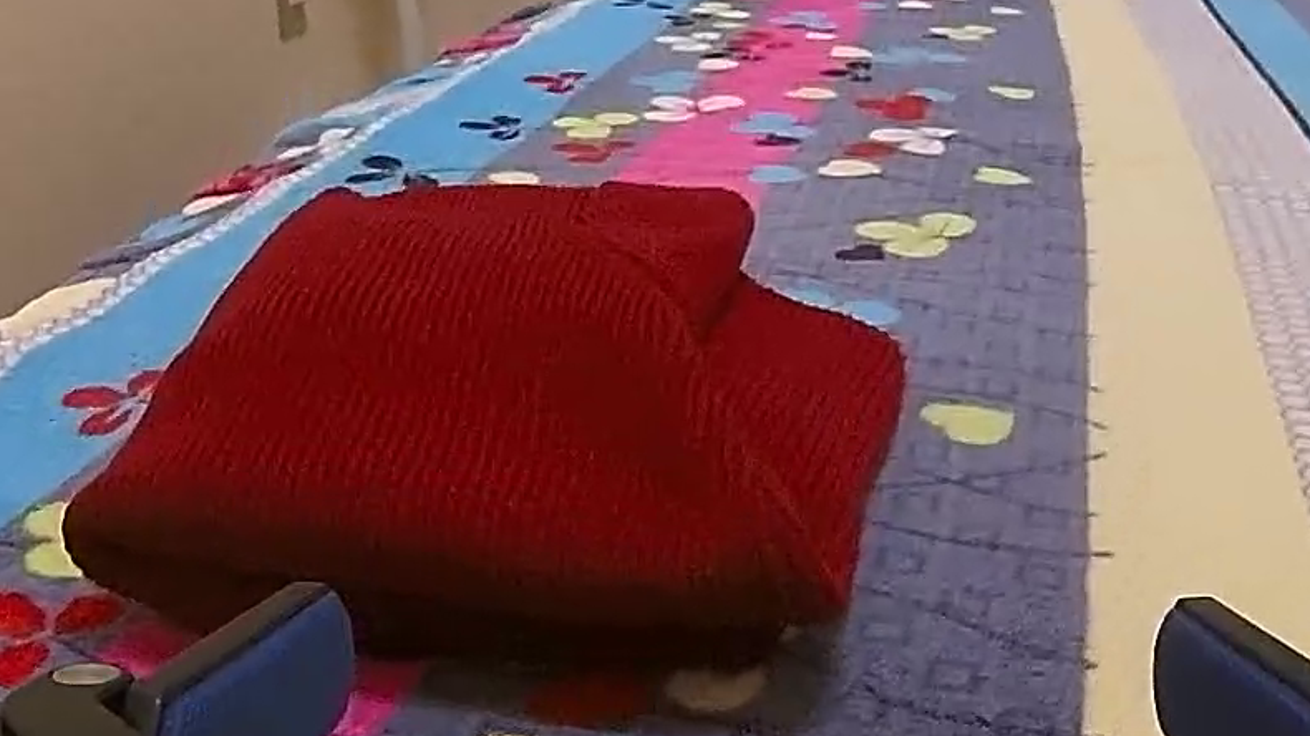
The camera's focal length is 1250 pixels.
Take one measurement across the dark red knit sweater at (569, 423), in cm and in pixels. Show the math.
Actual size: about 29.3 cm
Edges: (150, 399), (889, 443)
Size in pixels = sqrt((889 - 150)^2 + (443 - 399)^2) = 740 px
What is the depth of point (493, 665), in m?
0.394
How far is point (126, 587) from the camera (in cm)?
39.1
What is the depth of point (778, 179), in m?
0.856
